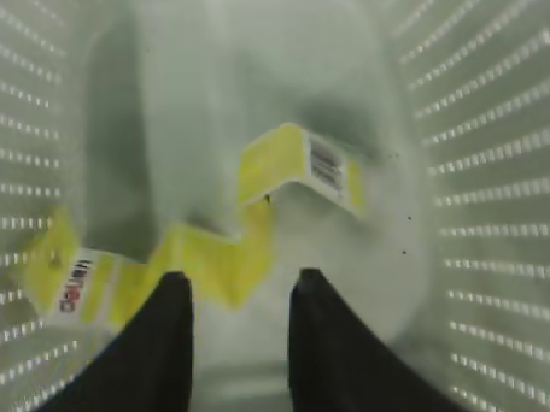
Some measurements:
- Depth reading at the yellow waste paper at 206,258, in millimetres?
- 202 mm.
- Estimate the true distance between the surface at 215,65 and the yellow waste paper at 206,258. (in millimetres)
- 73 mm.
- Let me know the depth of the surface at 215,65. (in millimetres)
- 219 mm.
